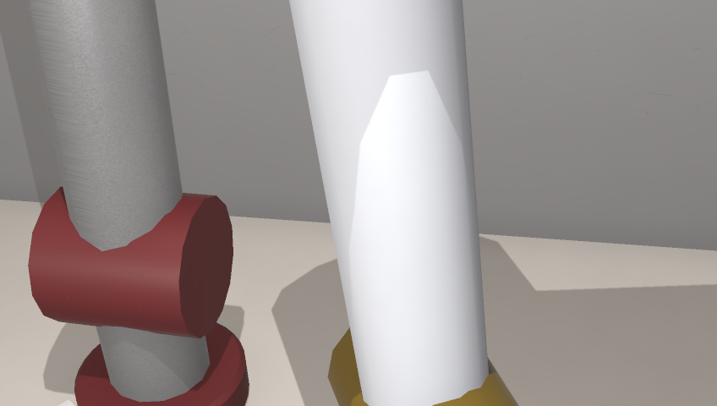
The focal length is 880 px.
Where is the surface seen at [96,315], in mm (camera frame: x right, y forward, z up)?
(-184, 615, -79)

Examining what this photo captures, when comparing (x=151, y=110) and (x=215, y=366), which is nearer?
(x=151, y=110)

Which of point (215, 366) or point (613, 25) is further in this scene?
point (613, 25)

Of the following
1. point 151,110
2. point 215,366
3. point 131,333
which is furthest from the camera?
point 215,366

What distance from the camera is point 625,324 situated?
0.773 m

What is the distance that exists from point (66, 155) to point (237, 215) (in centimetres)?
38.5

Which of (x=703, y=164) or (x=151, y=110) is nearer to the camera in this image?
(x=151, y=110)

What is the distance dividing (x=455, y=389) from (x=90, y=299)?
0.284 m

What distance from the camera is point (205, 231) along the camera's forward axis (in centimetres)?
62.3

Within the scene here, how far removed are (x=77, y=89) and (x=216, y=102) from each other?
339 millimetres

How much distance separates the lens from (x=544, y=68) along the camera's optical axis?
792mm

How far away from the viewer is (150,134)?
57.0 cm

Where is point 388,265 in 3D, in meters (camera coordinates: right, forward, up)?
(0.014, 0.396, -0.028)

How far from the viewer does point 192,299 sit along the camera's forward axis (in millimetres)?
609

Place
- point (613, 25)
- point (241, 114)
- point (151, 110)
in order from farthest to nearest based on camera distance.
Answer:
point (241, 114) > point (613, 25) > point (151, 110)

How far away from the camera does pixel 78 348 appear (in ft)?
2.548

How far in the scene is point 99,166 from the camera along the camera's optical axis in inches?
22.21

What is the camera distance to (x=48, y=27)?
52.4 centimetres

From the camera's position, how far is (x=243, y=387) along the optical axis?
2.291 feet

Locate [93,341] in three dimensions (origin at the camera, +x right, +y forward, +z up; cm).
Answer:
(-23.7, 78.3, -12.4)

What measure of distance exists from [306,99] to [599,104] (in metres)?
0.276

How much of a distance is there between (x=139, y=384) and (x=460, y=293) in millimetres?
336

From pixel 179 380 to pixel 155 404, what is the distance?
0.026 meters
